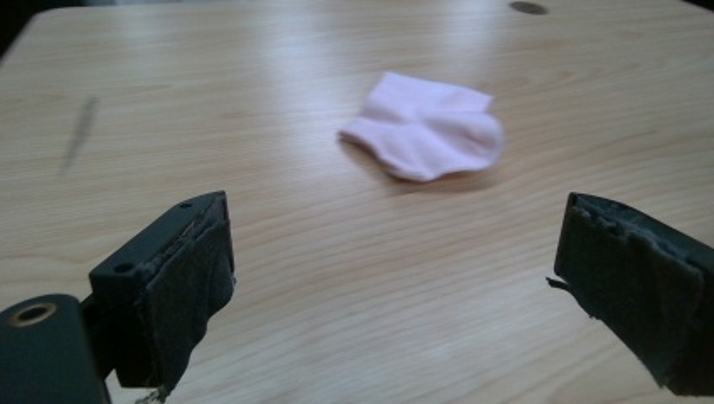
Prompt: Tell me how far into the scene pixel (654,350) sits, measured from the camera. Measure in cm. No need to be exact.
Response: Close to 7 centimetres.

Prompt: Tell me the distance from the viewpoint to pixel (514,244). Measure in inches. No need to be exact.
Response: The depth is 7 inches.

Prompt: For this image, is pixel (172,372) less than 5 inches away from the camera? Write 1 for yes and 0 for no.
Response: 1

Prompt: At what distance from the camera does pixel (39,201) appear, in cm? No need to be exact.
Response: Somewhere near 18 centimetres.

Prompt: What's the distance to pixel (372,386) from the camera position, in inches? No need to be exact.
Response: 5 inches.

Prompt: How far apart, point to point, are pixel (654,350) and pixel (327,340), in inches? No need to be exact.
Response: I get 4 inches.

